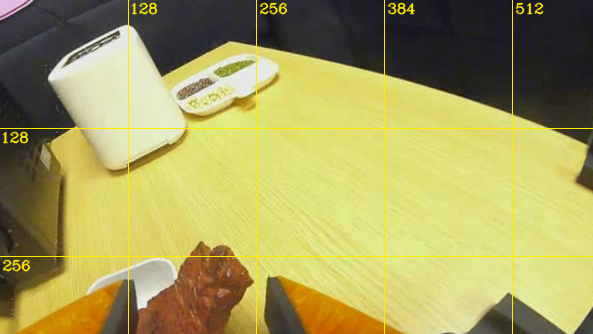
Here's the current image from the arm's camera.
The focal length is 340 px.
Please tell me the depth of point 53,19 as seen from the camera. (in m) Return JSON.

{"answer_m": 0.572}

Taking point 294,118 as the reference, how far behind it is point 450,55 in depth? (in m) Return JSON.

{"answer_m": 0.335}

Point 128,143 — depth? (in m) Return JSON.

{"answer_m": 0.376}

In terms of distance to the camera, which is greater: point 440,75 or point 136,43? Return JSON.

{"answer": "point 440,75"}

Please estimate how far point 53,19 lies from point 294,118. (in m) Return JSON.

{"answer_m": 0.664}

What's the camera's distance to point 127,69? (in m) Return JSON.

{"answer_m": 0.333}

